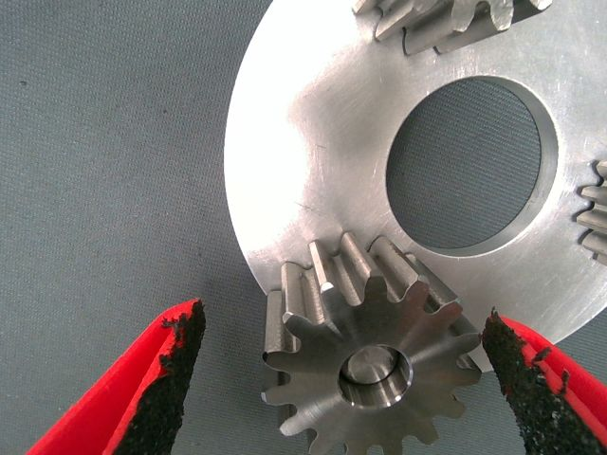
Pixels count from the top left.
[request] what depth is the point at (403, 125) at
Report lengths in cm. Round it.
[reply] about 11 cm
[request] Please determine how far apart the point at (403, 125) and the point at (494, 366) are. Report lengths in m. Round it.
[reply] about 0.07 m
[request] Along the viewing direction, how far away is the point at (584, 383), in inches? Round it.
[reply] about 3 in
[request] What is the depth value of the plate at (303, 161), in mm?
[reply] about 99 mm
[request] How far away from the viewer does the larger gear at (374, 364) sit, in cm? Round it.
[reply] about 9 cm
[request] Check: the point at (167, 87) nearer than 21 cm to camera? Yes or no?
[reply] yes
